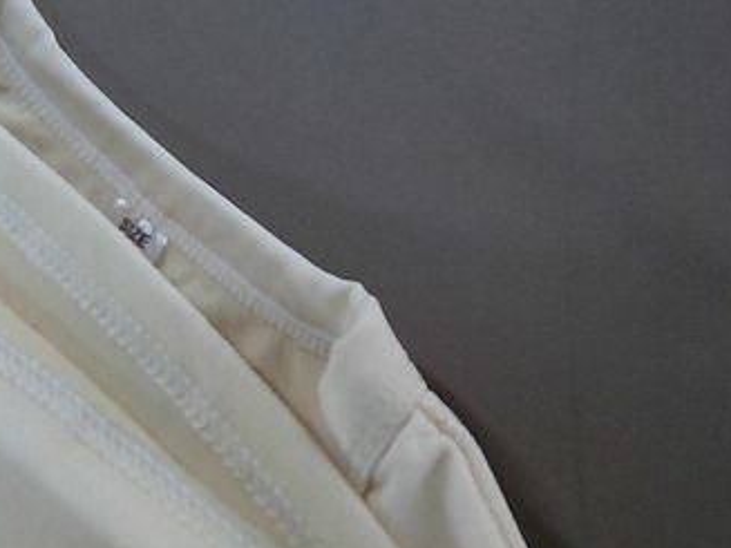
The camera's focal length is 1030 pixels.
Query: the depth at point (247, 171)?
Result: 24.8 cm.
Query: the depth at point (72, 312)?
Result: 22.4 cm.
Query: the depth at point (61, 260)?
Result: 23.2 cm.
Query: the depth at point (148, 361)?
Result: 21.4 cm.
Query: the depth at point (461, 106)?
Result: 23.2 cm.
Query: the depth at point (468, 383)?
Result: 22.4 cm.
